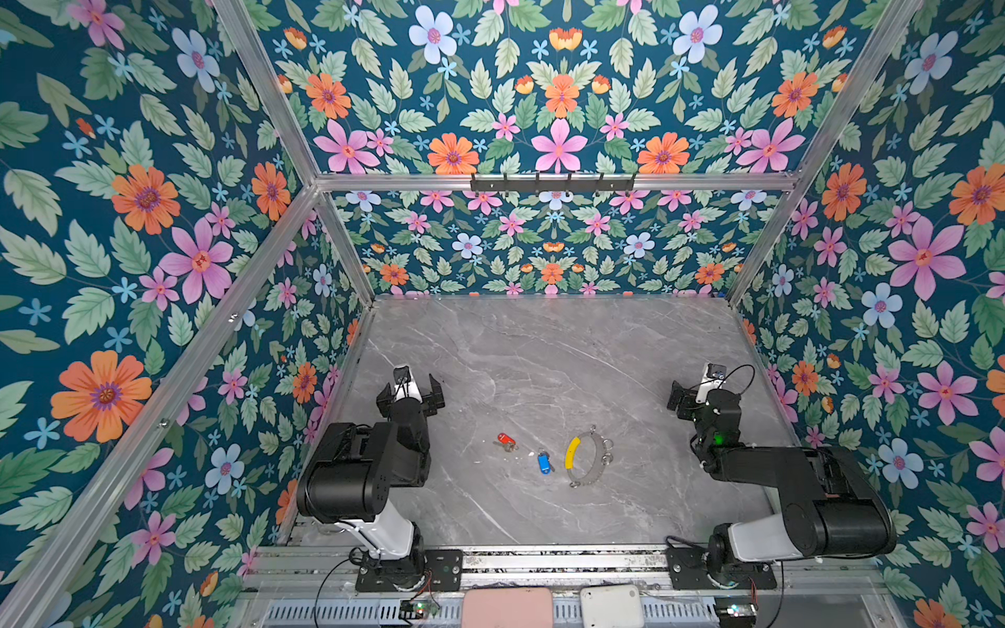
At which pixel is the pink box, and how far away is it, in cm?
(481, 606), 70.1 cm
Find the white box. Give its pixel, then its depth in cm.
(614, 605), 70.7 cm
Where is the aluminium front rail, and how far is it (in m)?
(289, 571), 0.764 m
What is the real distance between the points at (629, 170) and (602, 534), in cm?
84.3
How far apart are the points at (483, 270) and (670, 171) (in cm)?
58.9
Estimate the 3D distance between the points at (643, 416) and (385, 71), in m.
0.963
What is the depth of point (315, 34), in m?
0.728
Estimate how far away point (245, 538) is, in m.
0.756
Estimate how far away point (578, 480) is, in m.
0.873
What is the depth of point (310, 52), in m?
0.752
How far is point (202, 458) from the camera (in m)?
0.664
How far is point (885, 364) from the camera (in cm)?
74.6
